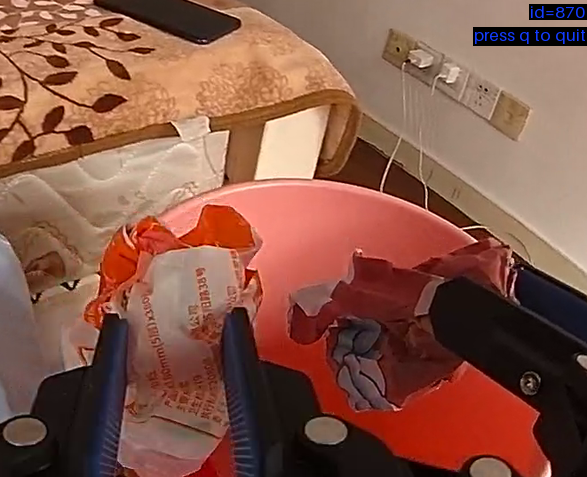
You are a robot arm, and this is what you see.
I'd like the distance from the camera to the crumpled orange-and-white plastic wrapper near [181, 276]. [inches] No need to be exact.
It's 5 in away.
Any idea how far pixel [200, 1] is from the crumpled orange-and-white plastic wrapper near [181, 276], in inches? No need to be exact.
Estimated: 22 in.
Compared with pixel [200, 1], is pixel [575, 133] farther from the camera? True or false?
true
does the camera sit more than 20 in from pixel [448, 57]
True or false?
true
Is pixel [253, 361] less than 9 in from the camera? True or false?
true
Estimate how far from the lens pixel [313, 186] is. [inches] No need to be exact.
I'd estimate 13 in.
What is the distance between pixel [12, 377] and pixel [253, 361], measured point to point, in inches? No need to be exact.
Around 6 in.
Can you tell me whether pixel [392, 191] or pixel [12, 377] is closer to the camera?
pixel [12, 377]
